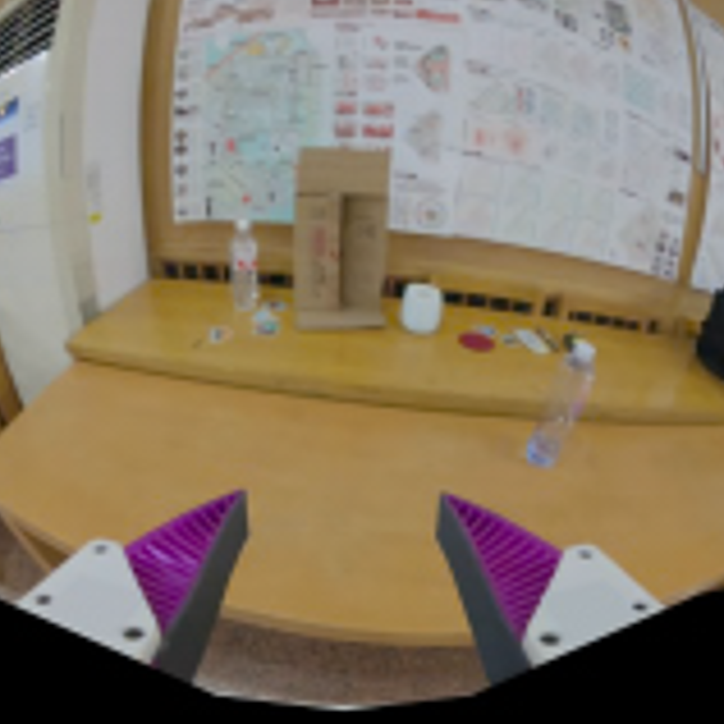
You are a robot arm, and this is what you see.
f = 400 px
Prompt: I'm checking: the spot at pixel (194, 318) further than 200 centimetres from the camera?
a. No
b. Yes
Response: a

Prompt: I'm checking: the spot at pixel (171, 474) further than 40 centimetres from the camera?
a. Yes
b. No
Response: a

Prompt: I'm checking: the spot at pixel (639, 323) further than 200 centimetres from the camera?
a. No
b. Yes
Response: a

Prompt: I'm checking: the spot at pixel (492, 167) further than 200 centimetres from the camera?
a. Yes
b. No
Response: b

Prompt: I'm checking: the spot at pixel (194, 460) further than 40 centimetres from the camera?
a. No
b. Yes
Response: b

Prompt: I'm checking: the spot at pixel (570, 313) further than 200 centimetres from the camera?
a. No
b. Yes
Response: a

